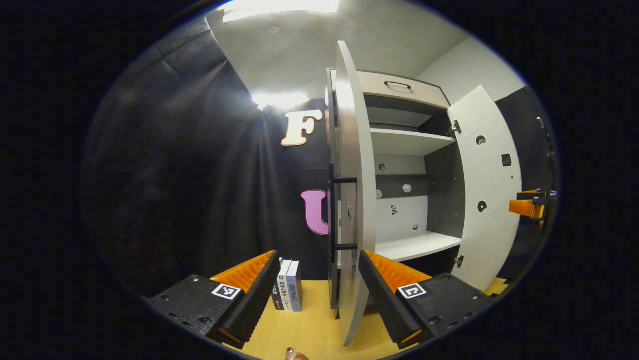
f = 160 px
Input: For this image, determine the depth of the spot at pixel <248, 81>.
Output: 71.7 centimeters
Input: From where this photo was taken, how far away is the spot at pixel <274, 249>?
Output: 84.2 centimeters
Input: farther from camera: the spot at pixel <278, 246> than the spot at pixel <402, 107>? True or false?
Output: true
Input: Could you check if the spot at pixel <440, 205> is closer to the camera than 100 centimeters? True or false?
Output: true
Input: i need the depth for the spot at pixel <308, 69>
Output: 68.5 centimeters
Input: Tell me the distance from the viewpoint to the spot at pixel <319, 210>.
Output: 93.5 centimeters
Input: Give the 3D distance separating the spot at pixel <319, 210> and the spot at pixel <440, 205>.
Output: 66.5 centimeters
